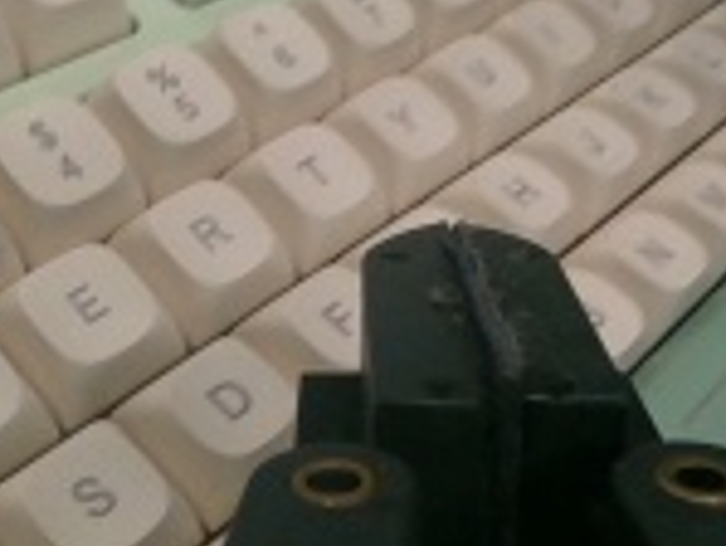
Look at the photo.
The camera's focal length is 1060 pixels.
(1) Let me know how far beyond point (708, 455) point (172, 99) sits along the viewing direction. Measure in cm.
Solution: 6.3 cm.
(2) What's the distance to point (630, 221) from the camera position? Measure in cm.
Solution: 15.6 cm.
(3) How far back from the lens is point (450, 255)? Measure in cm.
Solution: 10.5 cm.
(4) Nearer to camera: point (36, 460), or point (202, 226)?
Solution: Point (36, 460).
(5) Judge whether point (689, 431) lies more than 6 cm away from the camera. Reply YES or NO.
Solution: YES.
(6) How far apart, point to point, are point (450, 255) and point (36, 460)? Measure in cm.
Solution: 4.8 cm.
